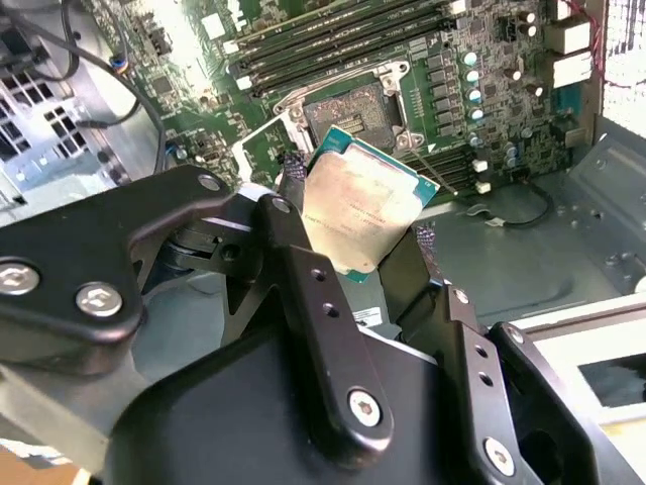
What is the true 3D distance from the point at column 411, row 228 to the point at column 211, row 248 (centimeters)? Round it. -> around 8 centimeters
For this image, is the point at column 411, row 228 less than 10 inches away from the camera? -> yes
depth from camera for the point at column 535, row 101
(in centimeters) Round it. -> around 30 centimeters
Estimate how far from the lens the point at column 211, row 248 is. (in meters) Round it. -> around 0.10 meters
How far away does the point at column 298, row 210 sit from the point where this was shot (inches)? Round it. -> around 4 inches
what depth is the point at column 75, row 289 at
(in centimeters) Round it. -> around 6 centimeters
